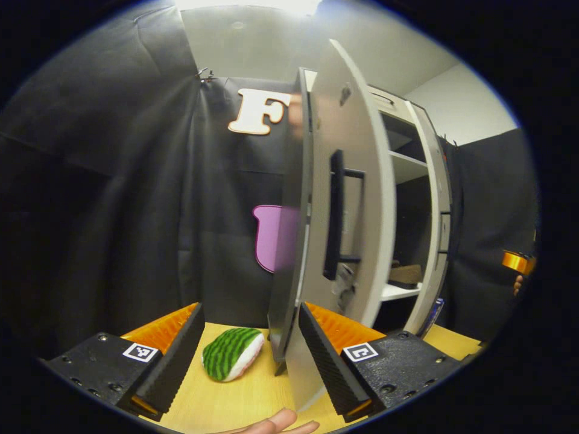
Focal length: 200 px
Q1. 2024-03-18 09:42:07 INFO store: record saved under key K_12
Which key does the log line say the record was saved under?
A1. K_12

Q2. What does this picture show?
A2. A wide-angle view from a gripper shows a pale cabinet with an open door, a green striped object on a wooden surface and black sheeting behind.

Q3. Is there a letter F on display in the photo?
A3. Yes, there is.

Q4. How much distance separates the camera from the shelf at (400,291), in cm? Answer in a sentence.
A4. The shelf at (400,291) sits about 46.2 cm away.

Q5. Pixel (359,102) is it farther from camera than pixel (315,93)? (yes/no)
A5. No

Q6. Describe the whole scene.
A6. Two gripper jaws with orange parts and small printed markers reach over a light wooden surface, where a green and white striped object lies and some fingertips show at the bottom edge. To the right stands a pale cabinet with its door open, a dark handle on the door and shelves inside. Black sheeting covers the background, with a letter F and a purple shape in front of it.

